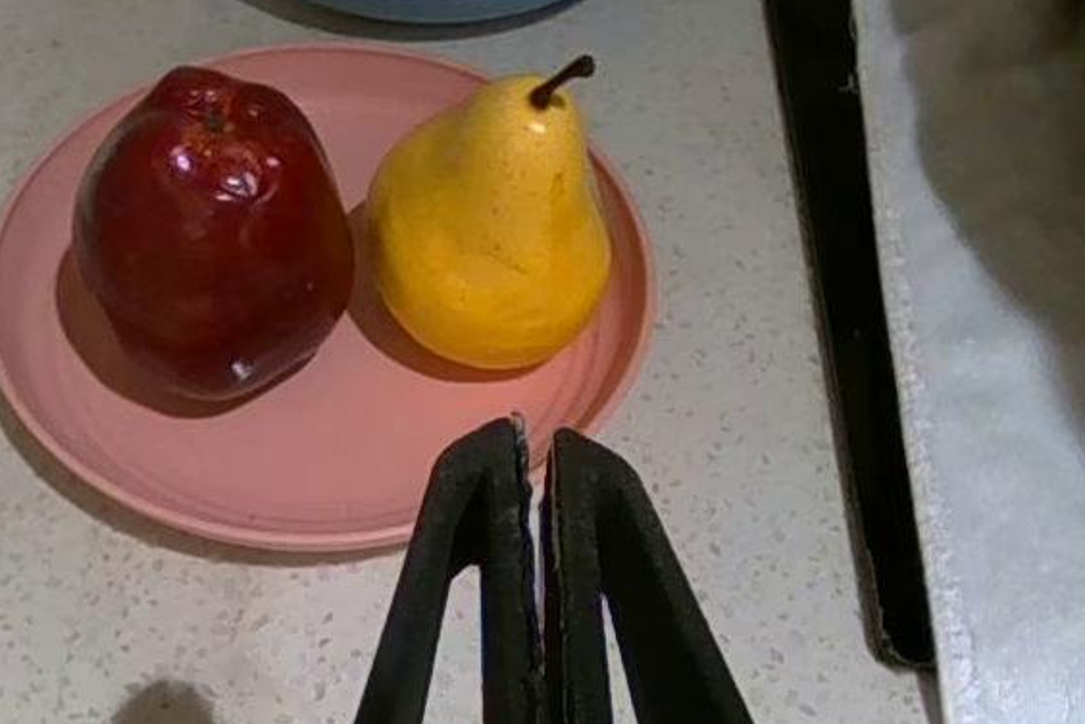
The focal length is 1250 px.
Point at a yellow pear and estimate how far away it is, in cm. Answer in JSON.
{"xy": [483, 195], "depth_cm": 31.0}
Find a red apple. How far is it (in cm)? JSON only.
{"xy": [210, 233], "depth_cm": 28.8}
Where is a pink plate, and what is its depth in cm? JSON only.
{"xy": [287, 468], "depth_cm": 33.3}
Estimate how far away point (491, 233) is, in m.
0.316
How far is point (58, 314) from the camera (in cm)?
34.8
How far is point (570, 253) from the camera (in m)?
0.323
